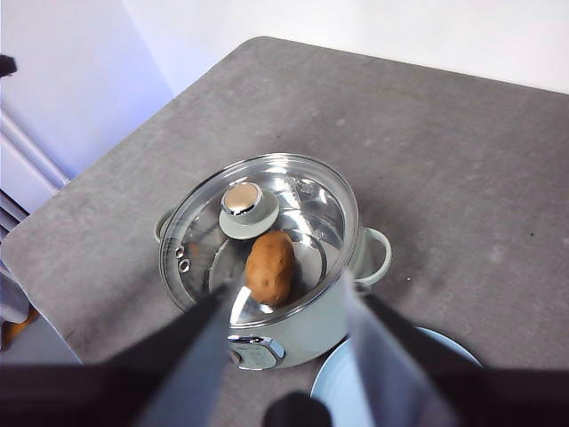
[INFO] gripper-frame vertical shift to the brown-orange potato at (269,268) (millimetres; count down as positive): 156
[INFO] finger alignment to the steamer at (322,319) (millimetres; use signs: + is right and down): [33, 186]
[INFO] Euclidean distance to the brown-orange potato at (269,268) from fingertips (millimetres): 334
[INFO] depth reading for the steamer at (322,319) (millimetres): 422
